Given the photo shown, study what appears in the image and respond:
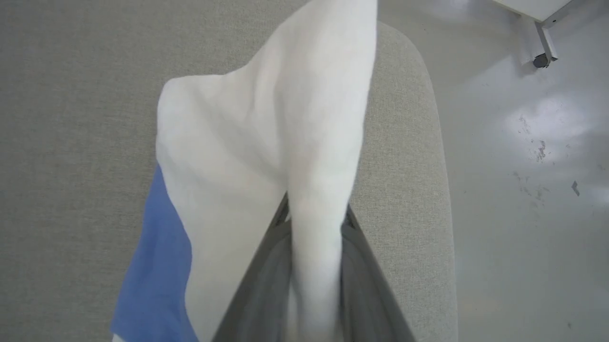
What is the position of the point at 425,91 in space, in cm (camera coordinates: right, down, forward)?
(16.0, -10.5, 30.8)

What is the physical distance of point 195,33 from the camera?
21.4cm

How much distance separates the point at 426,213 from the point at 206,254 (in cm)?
22.4

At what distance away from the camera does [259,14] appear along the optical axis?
24.6cm

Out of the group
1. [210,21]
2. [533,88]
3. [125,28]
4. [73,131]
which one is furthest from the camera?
[533,88]

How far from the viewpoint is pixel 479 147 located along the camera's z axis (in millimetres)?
810

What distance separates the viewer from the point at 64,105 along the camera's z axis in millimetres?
164

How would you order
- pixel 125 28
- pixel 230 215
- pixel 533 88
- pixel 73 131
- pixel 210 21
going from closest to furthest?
pixel 230 215
pixel 73 131
pixel 125 28
pixel 210 21
pixel 533 88

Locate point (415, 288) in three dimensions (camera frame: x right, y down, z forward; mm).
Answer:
(109, 116, 228)

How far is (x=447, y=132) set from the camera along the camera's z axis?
0.764 metres

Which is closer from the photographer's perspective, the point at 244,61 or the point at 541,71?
the point at 244,61

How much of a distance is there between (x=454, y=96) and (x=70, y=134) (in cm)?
101.2

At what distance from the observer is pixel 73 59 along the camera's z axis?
173 mm

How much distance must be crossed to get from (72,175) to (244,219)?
13.0 centimetres

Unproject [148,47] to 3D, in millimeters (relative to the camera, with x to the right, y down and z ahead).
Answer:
(-134, -106, 195)

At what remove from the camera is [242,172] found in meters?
0.134

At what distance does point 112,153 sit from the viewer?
166 millimetres

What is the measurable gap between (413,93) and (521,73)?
111.2cm

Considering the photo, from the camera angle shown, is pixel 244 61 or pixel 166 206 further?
pixel 244 61

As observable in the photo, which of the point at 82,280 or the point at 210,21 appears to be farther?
the point at 210,21

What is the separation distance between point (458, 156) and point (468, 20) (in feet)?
2.197

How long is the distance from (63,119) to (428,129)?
1.153 ft

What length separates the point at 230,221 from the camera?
133 mm
